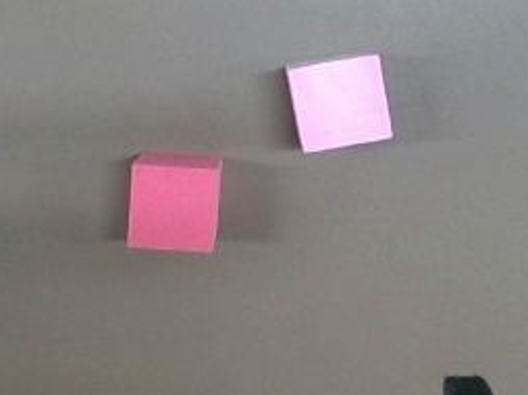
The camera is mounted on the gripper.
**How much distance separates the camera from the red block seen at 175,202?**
Its depth is about 55.9 cm.

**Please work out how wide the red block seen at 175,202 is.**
Somewhere near 6.3 cm.

